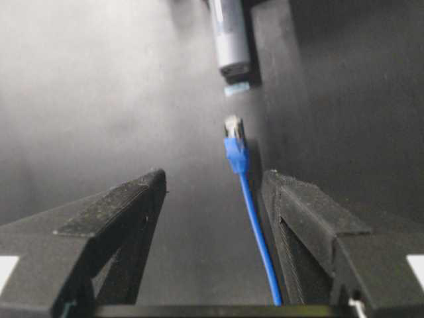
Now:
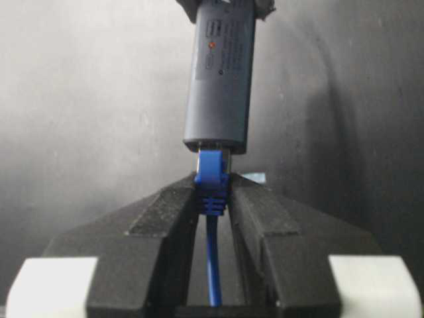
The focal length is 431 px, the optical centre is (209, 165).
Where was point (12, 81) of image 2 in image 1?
[46, 16]
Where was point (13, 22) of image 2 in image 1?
out of view
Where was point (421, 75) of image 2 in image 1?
out of view
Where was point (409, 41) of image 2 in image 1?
out of view
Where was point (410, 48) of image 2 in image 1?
out of view
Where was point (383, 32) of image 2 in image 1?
out of view
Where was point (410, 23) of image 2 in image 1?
out of view
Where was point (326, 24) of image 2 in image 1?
out of view
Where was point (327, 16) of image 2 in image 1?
out of view
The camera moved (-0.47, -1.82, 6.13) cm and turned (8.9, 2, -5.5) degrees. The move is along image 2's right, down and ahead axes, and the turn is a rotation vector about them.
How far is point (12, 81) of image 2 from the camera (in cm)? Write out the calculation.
Same point in image 1: (46, 16)
Lens distortion: small
Corrected for the turn = (46, 16) rotated by (-8.9, -2, 5.5) degrees = (48, 71)
Shift in x = 48 - 12 = 36 px
Pixels from centre = 48 - 209 = -161 px
Depth = (focal length * move right - pixels from centre * move ahead) / shift = (431 * (-0.47) - (-161) * 6.13) / 36 = (-202.57 - (-986.93)) / 36 = 784.36 / 36 = 21.8 cm
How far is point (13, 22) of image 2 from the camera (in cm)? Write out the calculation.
Same point in image 1: out of view, so can't triangulate
Depth ~ 23.9 cm
